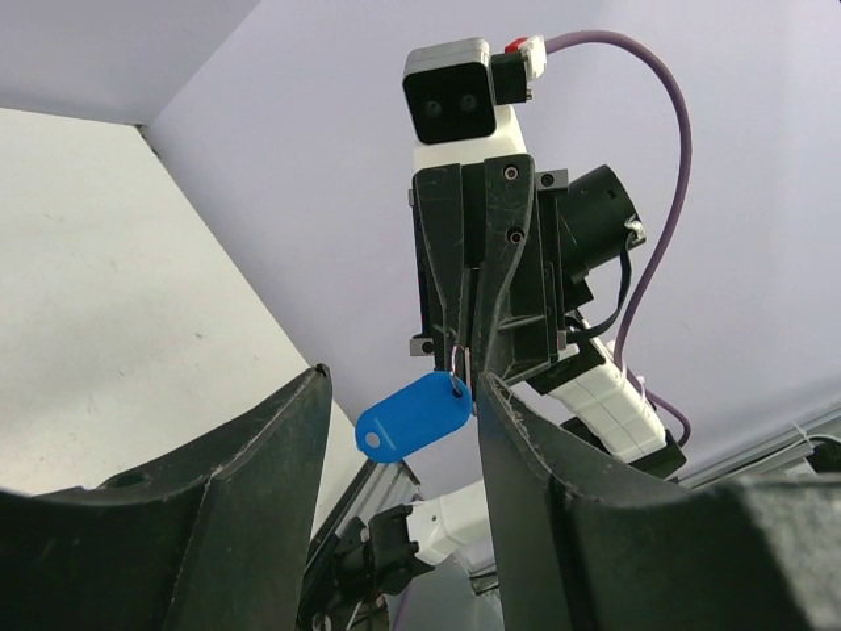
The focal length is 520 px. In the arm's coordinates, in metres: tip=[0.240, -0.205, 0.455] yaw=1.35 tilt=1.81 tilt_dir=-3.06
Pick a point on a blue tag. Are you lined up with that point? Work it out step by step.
Blue tag: at (414, 414)
Where the gripper would land, going straight down: below the image
Offset right in the image ≈ 0.020 m
Offset up in the image ≈ 0.013 m
Image right, in the arm's axes = (cos(yaw), sin(yaw)) = (cos(1.35), sin(1.35)) = (0.219, 0.976)
Image up, in the arm's axes = (-sin(yaw), cos(yaw)) = (-0.976, 0.219)
Move = offset right × image right + offset up × image up = 0.020 × (0.219, 0.976) + 0.013 × (-0.976, 0.219) = (-0.008, 0.022) m
Target = tip + move = (0.240, -0.205) + (-0.008, 0.022) = (0.232, -0.183) m
Distance to move = √((-0.008)² + 0.022²) = 0.023 m
Lined up (within 0.02 m)? 0.023 ≥ 0.02, so no
